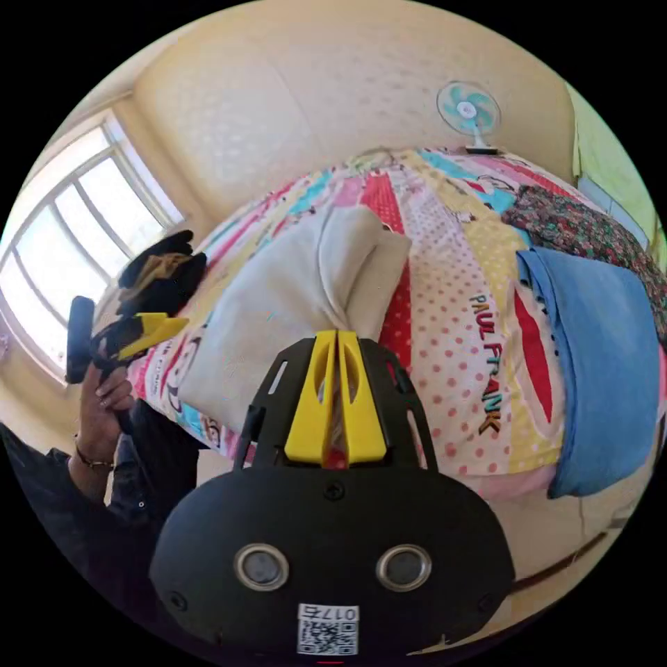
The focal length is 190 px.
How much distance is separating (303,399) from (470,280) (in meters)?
0.278

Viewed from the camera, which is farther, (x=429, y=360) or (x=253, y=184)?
(x=253, y=184)

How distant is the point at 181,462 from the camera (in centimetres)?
35.9

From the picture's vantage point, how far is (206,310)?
0.447 metres

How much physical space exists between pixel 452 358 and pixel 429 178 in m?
0.690

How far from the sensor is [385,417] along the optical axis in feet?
0.229

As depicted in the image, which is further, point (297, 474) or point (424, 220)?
point (424, 220)

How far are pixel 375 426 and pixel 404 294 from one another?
0.222m

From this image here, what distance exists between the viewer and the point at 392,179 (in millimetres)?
579

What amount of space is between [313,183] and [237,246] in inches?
29.04

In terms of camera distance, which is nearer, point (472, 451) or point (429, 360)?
point (472, 451)

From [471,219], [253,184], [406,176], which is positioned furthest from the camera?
[253,184]

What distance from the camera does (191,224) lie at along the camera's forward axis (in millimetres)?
1434

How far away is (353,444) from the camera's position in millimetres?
62

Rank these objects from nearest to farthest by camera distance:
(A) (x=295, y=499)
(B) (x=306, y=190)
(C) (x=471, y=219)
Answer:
(A) (x=295, y=499)
(C) (x=471, y=219)
(B) (x=306, y=190)

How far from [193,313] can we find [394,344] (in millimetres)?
553

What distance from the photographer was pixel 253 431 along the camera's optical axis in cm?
6.7

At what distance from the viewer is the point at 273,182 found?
4.319 ft

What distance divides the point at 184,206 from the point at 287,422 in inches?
93.48

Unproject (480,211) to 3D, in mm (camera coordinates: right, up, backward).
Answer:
(329, 289, -301)

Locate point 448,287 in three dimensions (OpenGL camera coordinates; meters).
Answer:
(0.157, 0.072, -0.232)

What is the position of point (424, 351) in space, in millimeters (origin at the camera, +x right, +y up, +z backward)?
(95, -10, -191)

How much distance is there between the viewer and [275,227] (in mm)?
661
